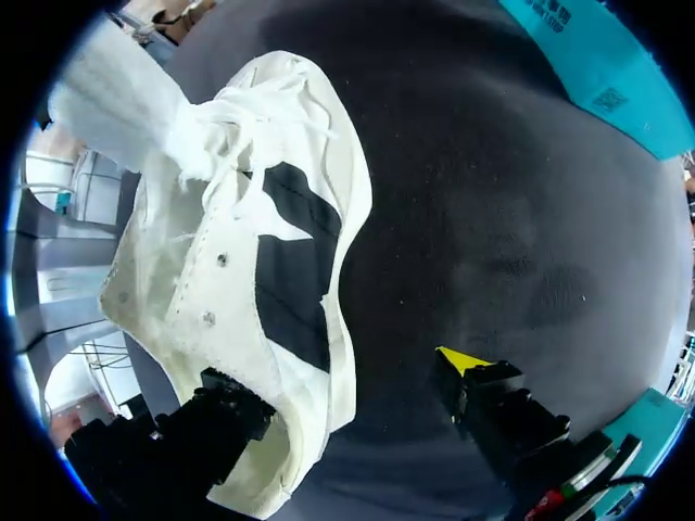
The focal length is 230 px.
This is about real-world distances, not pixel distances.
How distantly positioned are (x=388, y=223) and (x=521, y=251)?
9.8 cm

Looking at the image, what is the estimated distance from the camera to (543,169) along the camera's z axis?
126 mm

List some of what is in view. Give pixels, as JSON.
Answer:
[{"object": "shoe", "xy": [273, 250]}]

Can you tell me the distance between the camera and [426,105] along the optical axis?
0.450 feet

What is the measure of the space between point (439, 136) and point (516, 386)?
15.7cm

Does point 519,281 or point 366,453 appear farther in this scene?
point 366,453

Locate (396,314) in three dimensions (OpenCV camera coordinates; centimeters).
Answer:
(2.2, 3.1, 14.7)

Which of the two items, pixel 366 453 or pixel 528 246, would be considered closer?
pixel 528 246

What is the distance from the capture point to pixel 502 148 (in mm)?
131

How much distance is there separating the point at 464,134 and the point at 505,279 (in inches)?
4.28

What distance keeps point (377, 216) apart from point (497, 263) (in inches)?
3.47

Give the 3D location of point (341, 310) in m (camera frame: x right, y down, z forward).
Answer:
(-0.014, 0.030, 0.152)

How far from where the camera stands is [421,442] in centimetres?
14.8

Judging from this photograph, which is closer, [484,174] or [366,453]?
[484,174]

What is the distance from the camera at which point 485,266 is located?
13.8cm

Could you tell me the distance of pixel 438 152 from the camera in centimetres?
13.8

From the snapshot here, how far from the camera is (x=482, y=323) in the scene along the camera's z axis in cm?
13.9

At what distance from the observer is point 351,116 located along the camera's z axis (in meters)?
0.14
